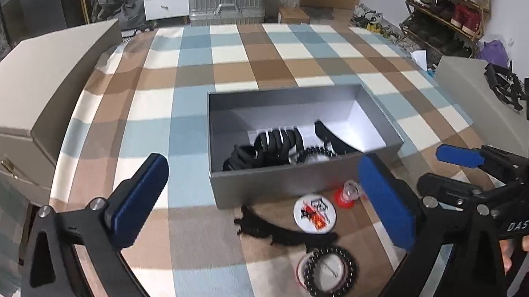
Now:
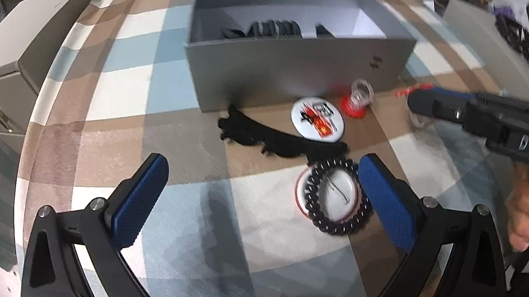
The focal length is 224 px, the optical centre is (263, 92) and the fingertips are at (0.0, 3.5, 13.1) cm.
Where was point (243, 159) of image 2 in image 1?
[256, 249]
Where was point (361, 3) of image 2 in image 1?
[356, 95]
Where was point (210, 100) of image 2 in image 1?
[225, 200]
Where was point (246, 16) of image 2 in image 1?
[254, 116]
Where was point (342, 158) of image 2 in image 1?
[333, 246]
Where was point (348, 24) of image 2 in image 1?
[344, 112]
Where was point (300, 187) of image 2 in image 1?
[300, 269]
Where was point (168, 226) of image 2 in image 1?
out of view
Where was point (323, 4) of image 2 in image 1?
[321, 100]
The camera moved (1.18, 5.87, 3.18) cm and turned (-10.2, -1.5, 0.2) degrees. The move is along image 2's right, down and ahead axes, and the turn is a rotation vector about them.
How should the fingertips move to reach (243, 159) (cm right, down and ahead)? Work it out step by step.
In image 1: (256, 249)
Lens distortion: too large to triangulate
Estimated depth ≈ 14.7 cm
Right of the camera = (x - centre x) * depth / focal length = (243 - 263) * 14.7 / 224 = -1.3 cm
Down from the camera = (y - centre y) * depth / focal length = (159 - 92) * 14.7 / 224 = 4.4 cm
From the fingertips = (right, down, depth) - fingertips = (-1.3, 4.4, 14.7) - (0.0, 3.5, 13.1) = (-1.3, 0.9, 1.6) cm
If I closed now, would that point be between the fingertips? maybe
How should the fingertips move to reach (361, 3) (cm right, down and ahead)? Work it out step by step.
In image 1: (356, 95)
Lens distortion: too large to triangulate
Estimated depth ≈ 22.4 cm
Right of the camera ≈ 11.2 cm
Down from the camera ≈ -10.3 cm
From the fingertips = (right, down, depth) - fingertips = (11.2, -10.3, 22.4) - (0.0, 3.5, 13.1) = (11.2, -13.8, 9.3) cm
If I closed now, would that point be between the fingertips? no
